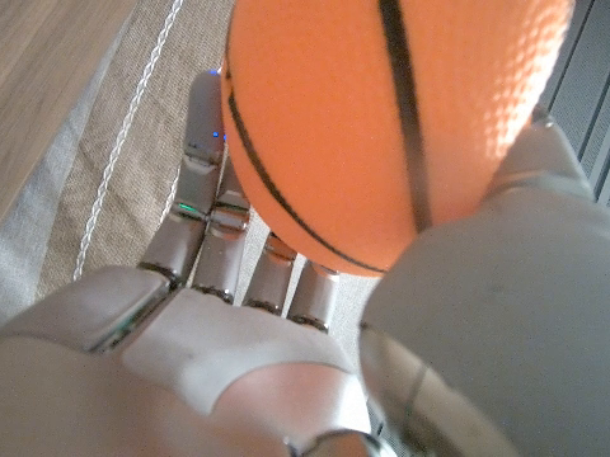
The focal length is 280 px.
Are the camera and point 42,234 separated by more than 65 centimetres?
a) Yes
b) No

b)

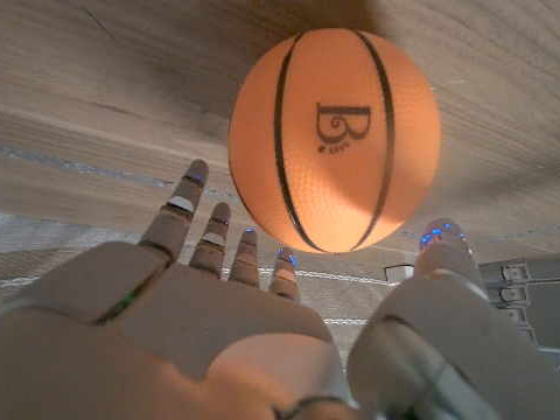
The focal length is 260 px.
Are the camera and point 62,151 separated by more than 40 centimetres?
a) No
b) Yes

a)

